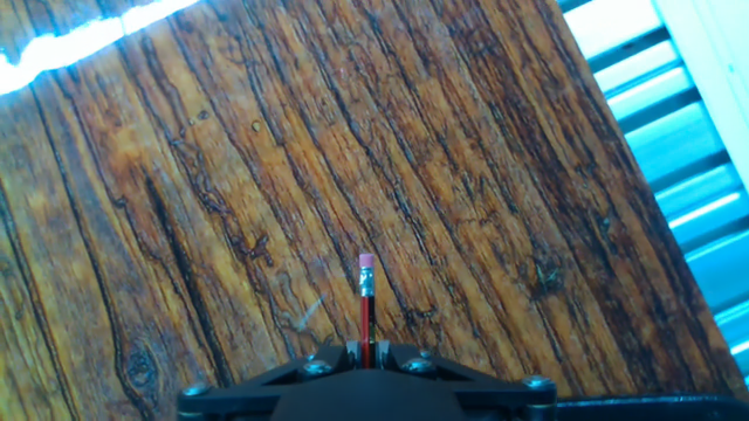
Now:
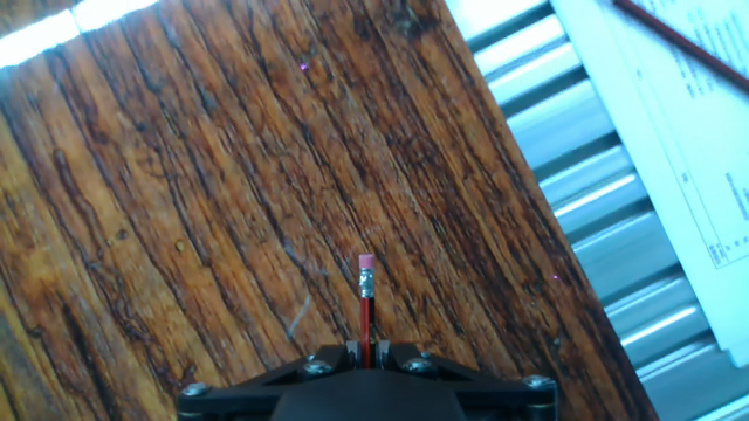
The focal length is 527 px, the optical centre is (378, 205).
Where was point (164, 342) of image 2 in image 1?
[239, 214]
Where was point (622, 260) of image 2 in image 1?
[666, 146]
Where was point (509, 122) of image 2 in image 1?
[563, 16]
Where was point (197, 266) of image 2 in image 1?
[271, 145]
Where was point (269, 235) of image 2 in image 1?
[338, 119]
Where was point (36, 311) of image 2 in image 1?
[121, 184]
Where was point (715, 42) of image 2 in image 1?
out of view
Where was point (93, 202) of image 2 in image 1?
[177, 85]
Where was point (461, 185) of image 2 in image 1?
[517, 74]
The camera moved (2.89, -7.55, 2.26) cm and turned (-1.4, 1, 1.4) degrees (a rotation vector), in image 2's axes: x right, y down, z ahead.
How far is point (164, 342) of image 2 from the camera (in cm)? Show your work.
In image 1: (239, 214)
Lens distortion: small
Without the rotation = (239, 214) rotated by (1.4, -1, -1.4) degrees = (229, 205)
Shift in y = 205 - 342 = -137 px
Pixels from centre = 205 - 205 = 0 px
Depth = (focal length * move down - pixels from centre * move ahead) / shift = (527 * (-7.55) - 0 * 2.26) / (-137) = (-3978.85 - 0) / (-137) = -3978.85 / (-137) = 29.0 cm
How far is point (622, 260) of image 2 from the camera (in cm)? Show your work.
In image 1: (666, 146)
Lens distortion: small
Without the rotation = (666, 146) rotated by (1.4, -1, -1.4) degrees = (653, 127)
Shift in y = 127 - 260 = -133 px
Pixels from centre = 127 - 205 = -78 px
Depth = (focal length * move down - pixels from centre * move ahead) / shift = (527 * (-7.55) - (-78) * 2.26) / (-133) = (-3978.85 - (-176.28)) / (-133) = -3802.57 / (-133) = 28.6 cm
